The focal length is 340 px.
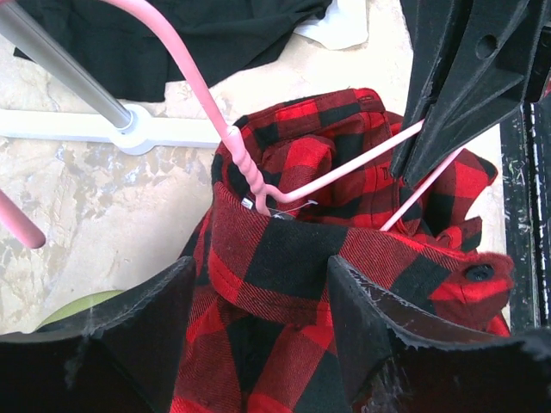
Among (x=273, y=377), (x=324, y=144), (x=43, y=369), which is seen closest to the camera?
(x=43, y=369)

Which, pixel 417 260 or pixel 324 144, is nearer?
pixel 417 260

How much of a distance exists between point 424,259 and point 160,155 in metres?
0.36

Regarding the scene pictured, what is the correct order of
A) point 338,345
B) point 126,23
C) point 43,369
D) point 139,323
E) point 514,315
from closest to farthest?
point 43,369, point 139,323, point 338,345, point 514,315, point 126,23

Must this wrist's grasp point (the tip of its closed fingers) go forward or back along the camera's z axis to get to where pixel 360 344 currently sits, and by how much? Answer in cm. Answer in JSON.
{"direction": "back", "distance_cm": 5.2}

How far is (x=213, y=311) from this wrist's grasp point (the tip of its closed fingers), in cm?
3.7

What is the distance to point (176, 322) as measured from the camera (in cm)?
12.1

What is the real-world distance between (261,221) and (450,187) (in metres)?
0.25

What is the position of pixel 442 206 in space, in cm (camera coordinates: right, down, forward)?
(15.6, -0.3, 31.8)

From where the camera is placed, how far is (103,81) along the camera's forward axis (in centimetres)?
43.2

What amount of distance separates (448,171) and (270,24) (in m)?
0.26

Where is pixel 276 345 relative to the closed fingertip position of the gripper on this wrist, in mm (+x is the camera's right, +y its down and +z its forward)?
(6, 54, 44)

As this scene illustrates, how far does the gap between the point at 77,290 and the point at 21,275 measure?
2.81 inches

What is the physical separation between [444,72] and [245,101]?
302 millimetres

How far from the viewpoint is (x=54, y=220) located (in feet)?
1.34

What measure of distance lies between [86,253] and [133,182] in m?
0.10

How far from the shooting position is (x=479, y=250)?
0.39m

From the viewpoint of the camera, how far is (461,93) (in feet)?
0.53

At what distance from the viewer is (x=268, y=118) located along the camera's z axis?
0.26m

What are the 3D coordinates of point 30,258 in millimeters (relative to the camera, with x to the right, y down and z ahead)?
(-302, 59, 401)

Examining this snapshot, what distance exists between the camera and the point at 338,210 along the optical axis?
276 mm

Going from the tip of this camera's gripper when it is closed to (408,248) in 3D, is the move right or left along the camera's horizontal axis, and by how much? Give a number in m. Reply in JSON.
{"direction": "right", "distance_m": 0.064}

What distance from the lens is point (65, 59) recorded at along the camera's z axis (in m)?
0.27

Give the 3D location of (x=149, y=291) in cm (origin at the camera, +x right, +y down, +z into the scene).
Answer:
(-4.0, 2.5, 10.2)

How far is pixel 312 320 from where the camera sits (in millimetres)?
150

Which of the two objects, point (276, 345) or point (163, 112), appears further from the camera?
point (163, 112)

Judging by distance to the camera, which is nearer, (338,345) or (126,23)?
(338,345)
